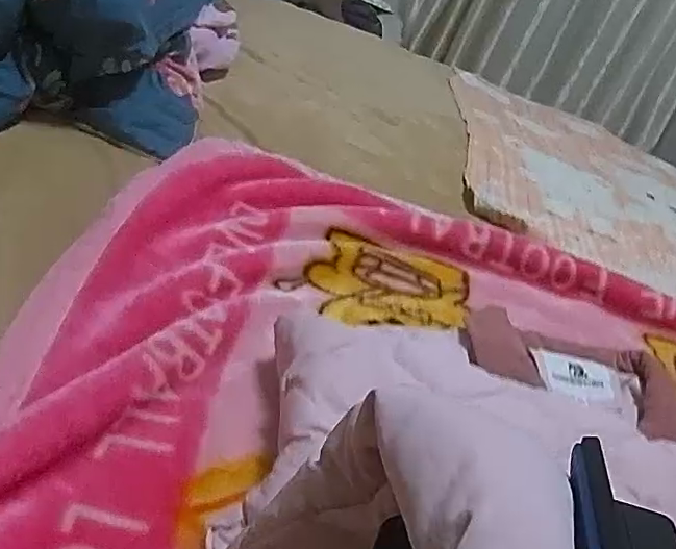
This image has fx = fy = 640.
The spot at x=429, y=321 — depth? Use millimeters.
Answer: 632 millimeters.
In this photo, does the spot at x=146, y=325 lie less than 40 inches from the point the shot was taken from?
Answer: Yes.
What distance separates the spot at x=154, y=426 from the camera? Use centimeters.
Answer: 41.8 centimeters.
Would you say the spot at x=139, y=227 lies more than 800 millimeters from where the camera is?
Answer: No.
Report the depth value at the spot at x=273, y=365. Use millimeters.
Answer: 509 millimeters.
